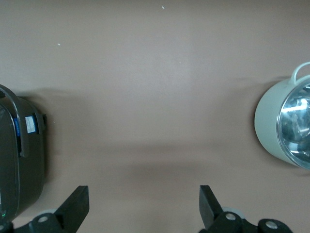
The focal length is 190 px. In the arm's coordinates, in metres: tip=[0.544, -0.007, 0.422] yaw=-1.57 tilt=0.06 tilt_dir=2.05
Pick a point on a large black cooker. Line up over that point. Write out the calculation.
Large black cooker: at (19, 160)
Spot straight below the gripper: (160, 122)
Error right in the picture ≈ -0.346 m
Error up in the picture ≈ -0.069 m
Picture right, in the arm's axes = (cos(yaw), sin(yaw)) = (cos(-1.57), sin(-1.57)) = (0.001, -1.000)
Picture up, in the arm's axes = (-sin(yaw), cos(yaw)) = (1.000, 0.001)
Move = error right · picture right + error up · picture up = -0.346 · (0.001, -1.000) + (-0.069) · (1.000, 0.001) = (-0.069, 0.346) m
New position = tip + move = (0.544, -0.007) + (-0.069, 0.346) = (0.475, 0.339) m
Length of the move = √((-0.069)² + 0.346²) = 0.353 m
Lined up before the move (within 0.02 m)? 0.353 ≥ 0.02, so no
